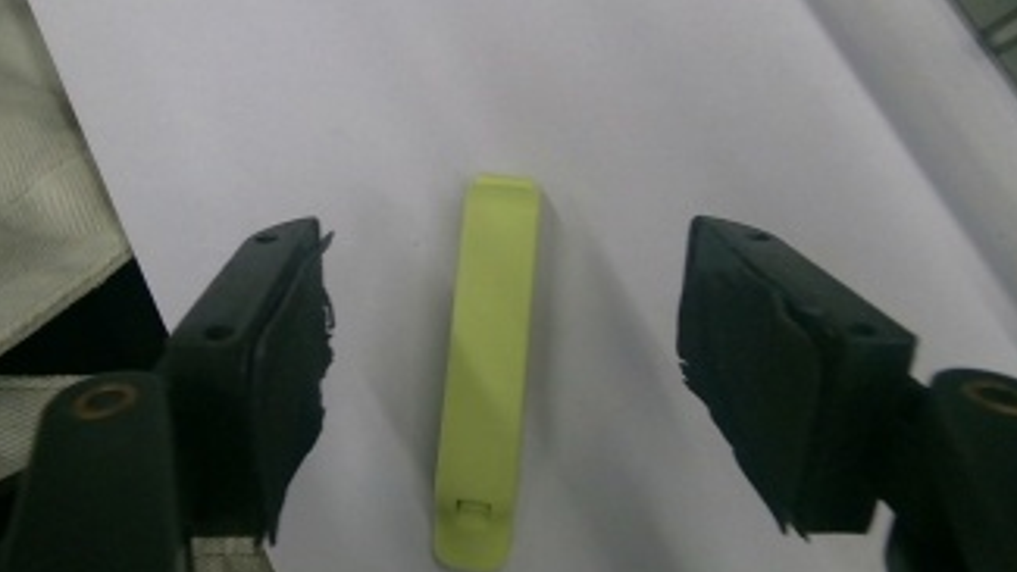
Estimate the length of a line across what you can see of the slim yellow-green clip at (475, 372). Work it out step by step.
Actual span ≈ 1.2 cm
Endpoints: (449, 370), (523, 377)
Span in pixels = √((523 − 449)² + (377 − 370)²) = 74 px
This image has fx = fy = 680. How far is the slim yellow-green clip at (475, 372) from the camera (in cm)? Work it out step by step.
Distance = focal length × actual span / span in pixels = 680 × 1.2 / 74 = 11.0 cm
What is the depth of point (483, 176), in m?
0.125
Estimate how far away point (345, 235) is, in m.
0.128
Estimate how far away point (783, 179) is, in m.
0.122
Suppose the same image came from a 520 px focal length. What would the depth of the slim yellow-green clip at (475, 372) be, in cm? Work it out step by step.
Distance = focal length × actual span / span in pixels = 520 × 1.2 / 74 = 8.4 cm
